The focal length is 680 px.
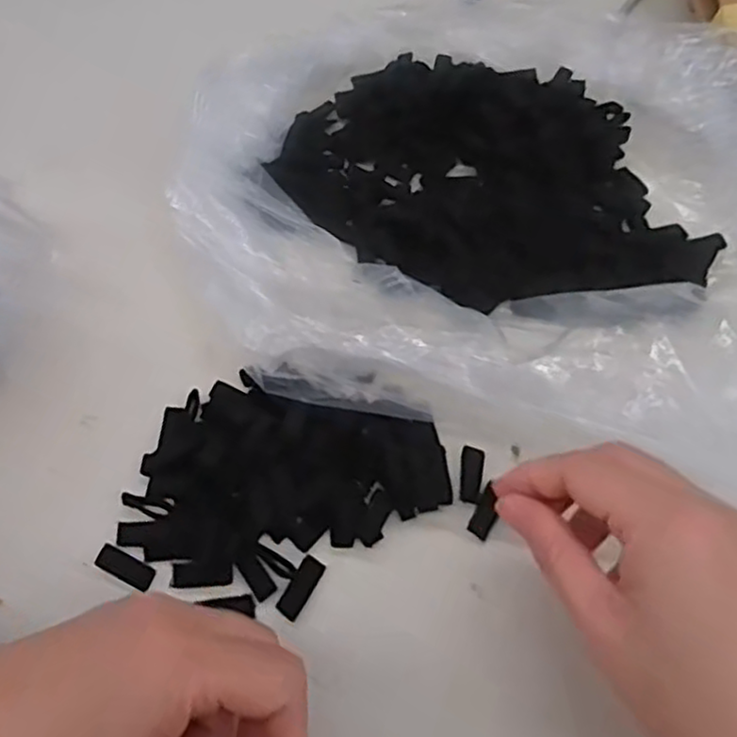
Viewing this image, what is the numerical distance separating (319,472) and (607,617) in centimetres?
12.2

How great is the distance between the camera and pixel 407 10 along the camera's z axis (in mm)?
444

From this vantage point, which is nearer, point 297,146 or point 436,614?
point 436,614

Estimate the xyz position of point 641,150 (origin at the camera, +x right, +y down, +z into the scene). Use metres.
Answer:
(0.171, -0.147, 0.464)

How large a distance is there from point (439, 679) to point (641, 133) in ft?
1.147

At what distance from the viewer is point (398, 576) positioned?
1.060 ft

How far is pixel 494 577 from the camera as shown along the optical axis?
328mm

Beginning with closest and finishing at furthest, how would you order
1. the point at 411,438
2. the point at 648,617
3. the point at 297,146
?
the point at 648,617 → the point at 411,438 → the point at 297,146

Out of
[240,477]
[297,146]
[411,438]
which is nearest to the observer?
[240,477]

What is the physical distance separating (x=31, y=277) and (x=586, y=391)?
0.267 metres

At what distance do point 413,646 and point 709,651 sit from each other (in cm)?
11.6

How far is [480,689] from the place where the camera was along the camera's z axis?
31.0 centimetres

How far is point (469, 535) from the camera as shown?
1.099 feet

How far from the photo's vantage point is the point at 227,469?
1.022 ft

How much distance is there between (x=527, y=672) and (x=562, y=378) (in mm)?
117

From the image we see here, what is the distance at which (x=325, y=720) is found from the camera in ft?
0.961

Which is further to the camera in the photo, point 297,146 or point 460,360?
point 297,146

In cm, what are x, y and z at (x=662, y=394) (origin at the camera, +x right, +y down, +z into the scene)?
(12.2, 0.5, 33.5)

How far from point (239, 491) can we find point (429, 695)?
0.351 ft

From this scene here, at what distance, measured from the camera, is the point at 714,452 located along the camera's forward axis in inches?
13.65

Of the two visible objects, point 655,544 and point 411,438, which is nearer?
point 655,544

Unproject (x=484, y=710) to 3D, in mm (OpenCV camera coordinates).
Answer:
(39, 127, 307)

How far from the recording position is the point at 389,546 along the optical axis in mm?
327
